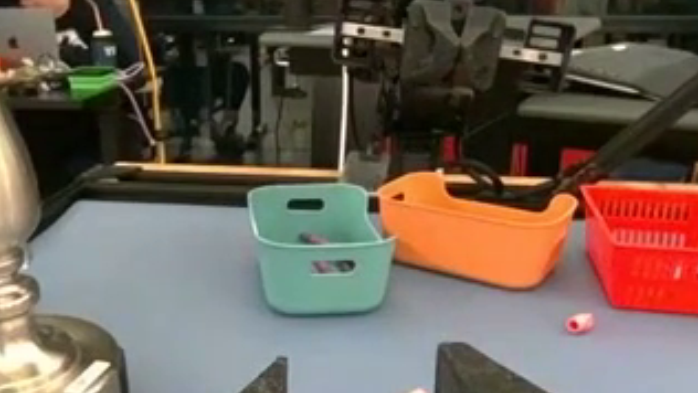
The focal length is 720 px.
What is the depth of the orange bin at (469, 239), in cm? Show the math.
True span ≈ 14.5 cm
Edge pixels: (381, 215), (562, 245)
Span in the image = √((562 − 381)² + (245 − 215)²) = 183 px
Depth = focal length × true span ÷ span in the image = 720 × 14.5 ÷ 183 = 57.0 cm
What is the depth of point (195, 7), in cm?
325.6
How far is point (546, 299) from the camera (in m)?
0.554
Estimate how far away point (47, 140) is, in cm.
244.0
